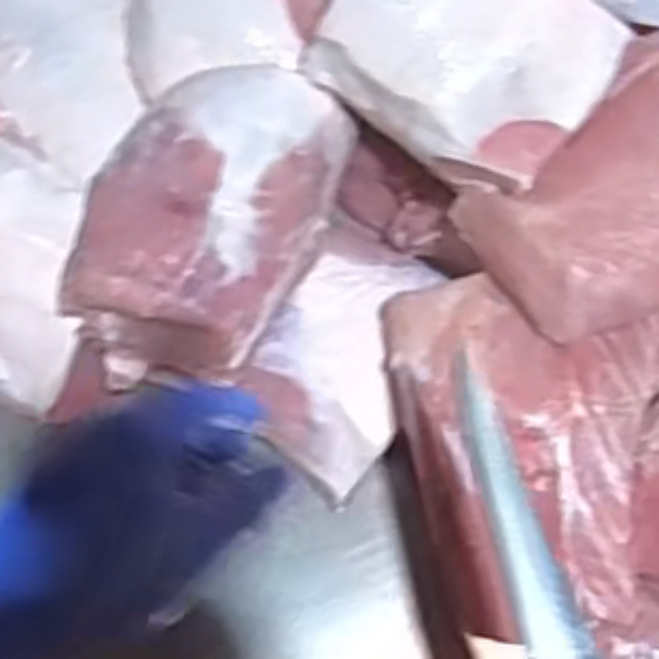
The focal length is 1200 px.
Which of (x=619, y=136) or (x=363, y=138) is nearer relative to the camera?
(x=619, y=136)

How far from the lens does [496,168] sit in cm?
59.1

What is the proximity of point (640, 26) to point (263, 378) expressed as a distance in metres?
0.284

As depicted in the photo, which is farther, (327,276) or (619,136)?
(327,276)

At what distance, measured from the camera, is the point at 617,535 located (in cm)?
56.5

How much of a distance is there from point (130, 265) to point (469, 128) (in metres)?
0.180

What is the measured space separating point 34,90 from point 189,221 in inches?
6.77

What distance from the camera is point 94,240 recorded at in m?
0.607

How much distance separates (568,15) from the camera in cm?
60.9

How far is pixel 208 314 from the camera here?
1.951 ft

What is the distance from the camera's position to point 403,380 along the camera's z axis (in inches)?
23.96

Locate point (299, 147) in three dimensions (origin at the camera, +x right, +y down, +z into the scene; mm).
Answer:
(-15, -97, 635)

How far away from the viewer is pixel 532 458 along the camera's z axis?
1.883ft

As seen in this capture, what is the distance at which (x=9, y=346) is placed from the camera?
655mm

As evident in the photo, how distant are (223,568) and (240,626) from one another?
31 millimetres

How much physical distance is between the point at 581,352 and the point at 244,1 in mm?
280

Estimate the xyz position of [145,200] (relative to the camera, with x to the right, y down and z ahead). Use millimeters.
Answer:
(-91, -65, 608)

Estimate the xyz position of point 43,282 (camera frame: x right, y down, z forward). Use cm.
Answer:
(-14.7, -2.5, 64.3)

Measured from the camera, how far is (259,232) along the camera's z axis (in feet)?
2.011

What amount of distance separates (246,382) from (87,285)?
98 mm

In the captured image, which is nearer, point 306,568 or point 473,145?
point 473,145
